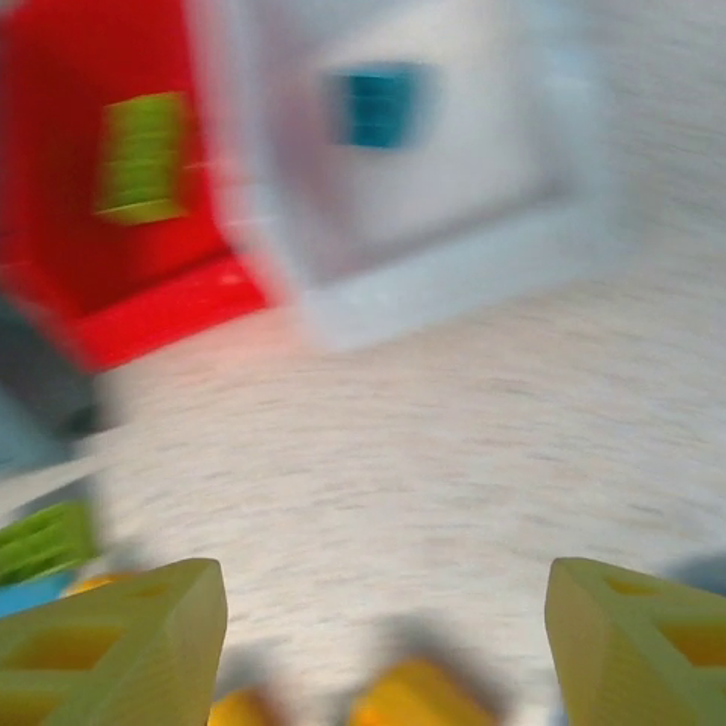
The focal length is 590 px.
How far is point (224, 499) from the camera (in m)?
0.284
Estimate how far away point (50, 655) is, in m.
0.070
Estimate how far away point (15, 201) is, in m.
0.265
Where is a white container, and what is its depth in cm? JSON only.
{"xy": [395, 241], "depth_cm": 27.0}
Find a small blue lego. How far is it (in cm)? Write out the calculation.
Location: (378, 94)
Endpoints: (378, 64), (378, 147)
Size in the image = 147 - 64 = 83 px
Actual size ≈ 3.5 cm
Depth = focal length · actual size / size in the image = 590 · 3.5 / 83 = 24.9 cm
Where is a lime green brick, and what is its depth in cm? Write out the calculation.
Location: (142, 127)
Endpoints: (139, 223), (143, 96)
Size in the image = √((143 - 139)² + (223 - 96)²) = 127 px
Actual size ≈ 6.9 cm
Depth = focal length · actual size / size in the image = 590 · 6.9 / 127 = 32.1 cm
